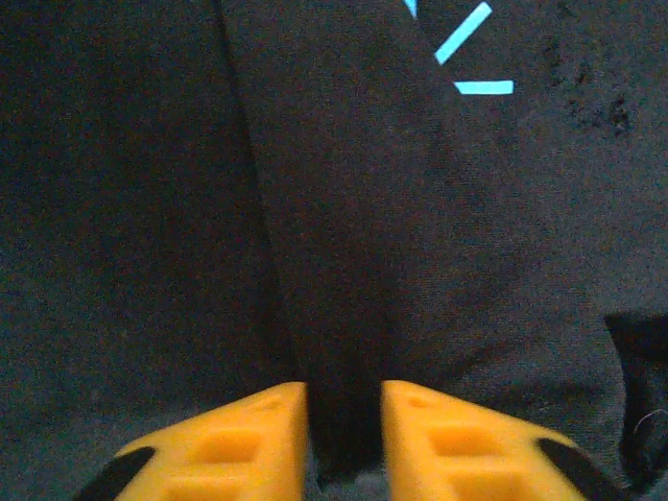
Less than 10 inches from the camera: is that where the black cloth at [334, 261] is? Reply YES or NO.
YES
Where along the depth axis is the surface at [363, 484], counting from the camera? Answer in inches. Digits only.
4.6
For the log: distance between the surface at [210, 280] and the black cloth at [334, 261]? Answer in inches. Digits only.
1.4
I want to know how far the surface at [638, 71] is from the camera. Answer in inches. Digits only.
4.4
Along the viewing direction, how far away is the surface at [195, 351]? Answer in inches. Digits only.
4.4
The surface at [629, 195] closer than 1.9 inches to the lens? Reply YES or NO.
NO
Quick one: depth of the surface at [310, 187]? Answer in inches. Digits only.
4.2
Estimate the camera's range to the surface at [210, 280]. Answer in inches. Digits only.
4.4
